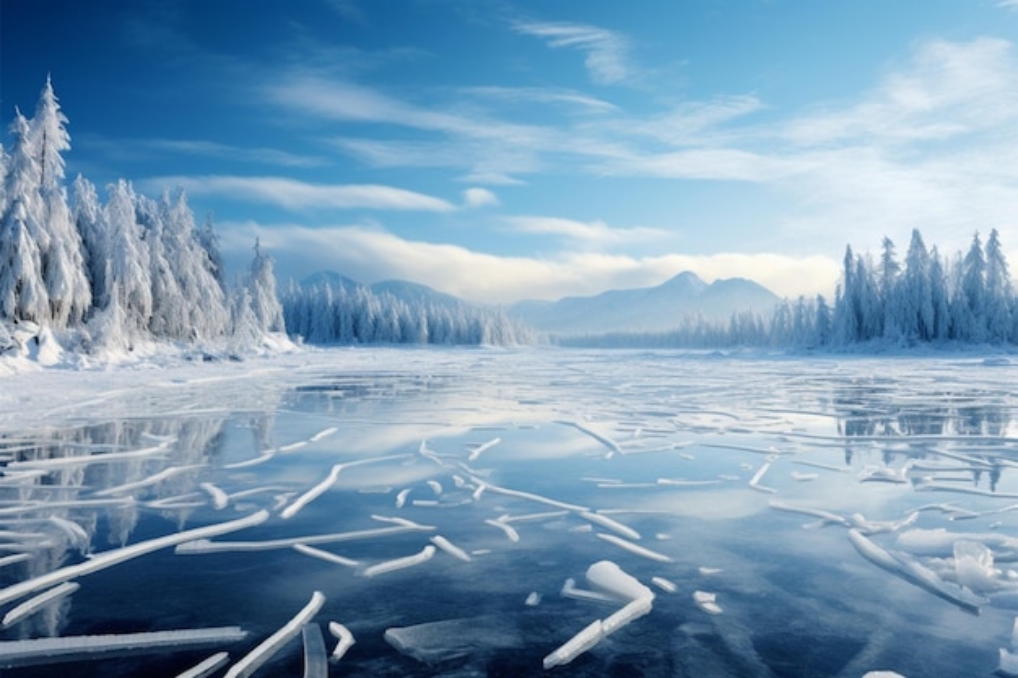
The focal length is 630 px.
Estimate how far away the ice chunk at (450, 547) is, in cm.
536.7
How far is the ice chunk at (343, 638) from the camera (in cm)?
362.3
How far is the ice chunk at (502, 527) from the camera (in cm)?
593.2
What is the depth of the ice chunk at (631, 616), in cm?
396.9
